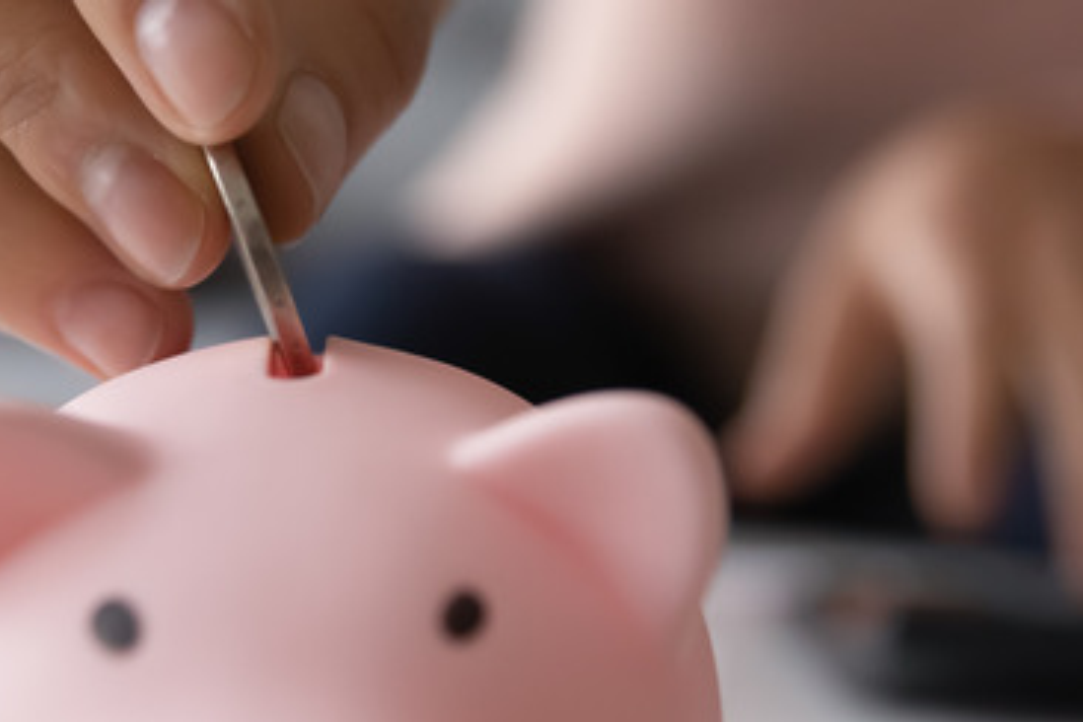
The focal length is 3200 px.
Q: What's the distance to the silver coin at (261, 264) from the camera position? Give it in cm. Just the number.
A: 26.4
